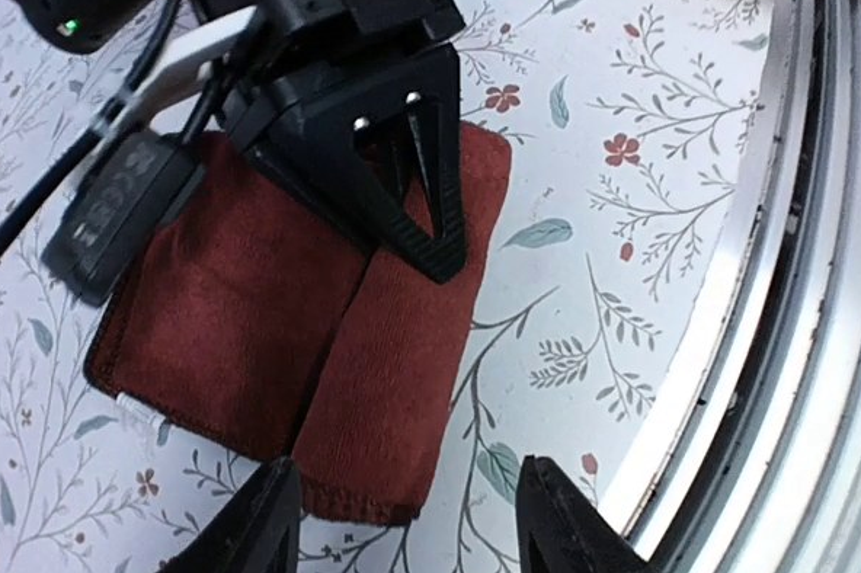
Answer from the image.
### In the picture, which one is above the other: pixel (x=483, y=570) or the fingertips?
the fingertips

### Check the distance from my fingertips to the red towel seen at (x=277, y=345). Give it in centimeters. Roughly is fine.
11

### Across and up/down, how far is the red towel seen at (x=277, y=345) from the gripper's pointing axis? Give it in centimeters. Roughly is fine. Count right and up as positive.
(-5, -4)

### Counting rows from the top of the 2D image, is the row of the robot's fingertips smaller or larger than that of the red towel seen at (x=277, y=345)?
larger

